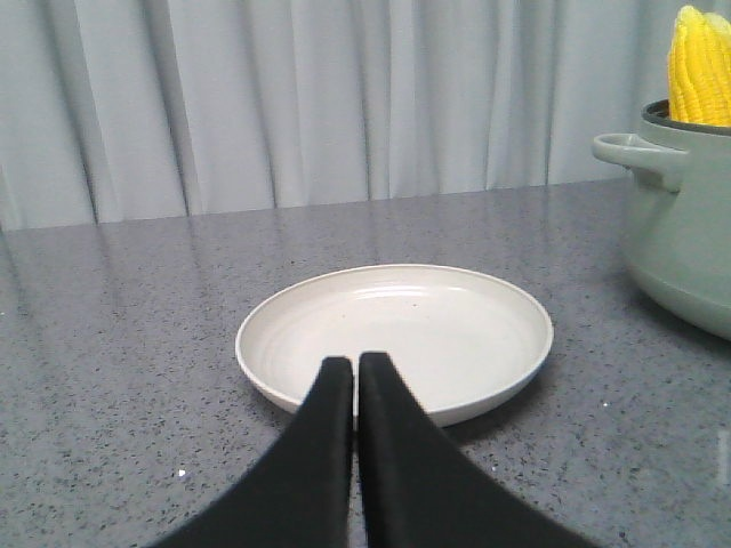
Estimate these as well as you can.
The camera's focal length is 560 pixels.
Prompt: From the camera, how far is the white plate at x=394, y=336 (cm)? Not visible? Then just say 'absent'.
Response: Depth: 39 centimeters.

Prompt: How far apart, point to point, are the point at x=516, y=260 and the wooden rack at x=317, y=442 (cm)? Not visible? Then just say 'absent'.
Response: absent

